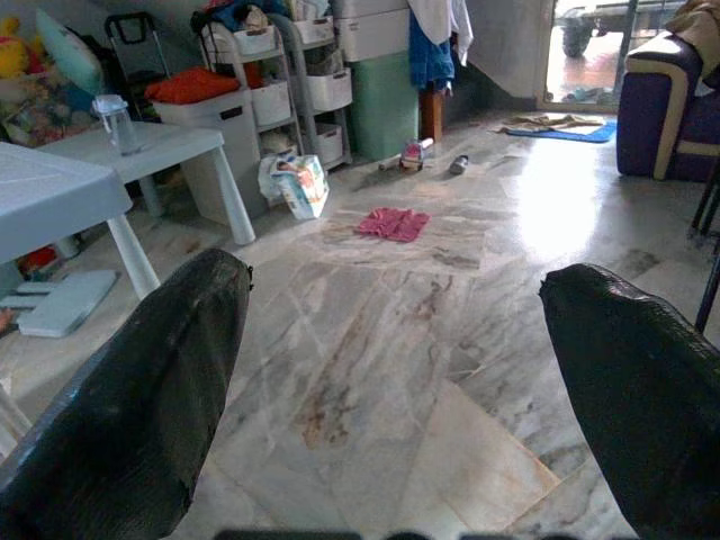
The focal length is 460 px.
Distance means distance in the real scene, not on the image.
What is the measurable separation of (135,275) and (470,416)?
114.6 cm

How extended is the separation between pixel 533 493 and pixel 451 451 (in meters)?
0.172

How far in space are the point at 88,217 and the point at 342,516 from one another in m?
0.707

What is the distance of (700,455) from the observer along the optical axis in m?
0.061

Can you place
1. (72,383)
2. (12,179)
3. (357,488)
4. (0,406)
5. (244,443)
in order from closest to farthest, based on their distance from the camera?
(72,383) → (12,179) → (0,406) → (357,488) → (244,443)

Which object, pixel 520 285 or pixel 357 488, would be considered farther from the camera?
pixel 520 285

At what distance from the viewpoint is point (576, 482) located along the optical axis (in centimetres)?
88.6

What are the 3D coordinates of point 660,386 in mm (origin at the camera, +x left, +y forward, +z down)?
(-44, 66, 17)

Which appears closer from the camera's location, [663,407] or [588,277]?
[663,407]

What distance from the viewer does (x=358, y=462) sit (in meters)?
0.958

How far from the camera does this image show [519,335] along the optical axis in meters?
1.242

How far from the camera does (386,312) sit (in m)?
1.382

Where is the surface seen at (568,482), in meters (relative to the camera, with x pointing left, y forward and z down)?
(-0.408, 0.887, 0.420)

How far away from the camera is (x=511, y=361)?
3.823 ft

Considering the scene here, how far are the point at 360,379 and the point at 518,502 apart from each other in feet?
1.486

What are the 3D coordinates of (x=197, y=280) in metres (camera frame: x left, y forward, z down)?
(0.028, 0.079, 0.002)

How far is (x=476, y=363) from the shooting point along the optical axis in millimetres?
1169

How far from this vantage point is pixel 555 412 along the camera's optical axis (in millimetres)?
1022

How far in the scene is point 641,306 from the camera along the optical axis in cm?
7.5

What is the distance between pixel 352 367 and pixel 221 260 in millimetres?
1143

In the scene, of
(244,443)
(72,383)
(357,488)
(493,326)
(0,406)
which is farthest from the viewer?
(493,326)

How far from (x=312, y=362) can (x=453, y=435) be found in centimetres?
42.3

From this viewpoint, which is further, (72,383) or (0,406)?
(0,406)
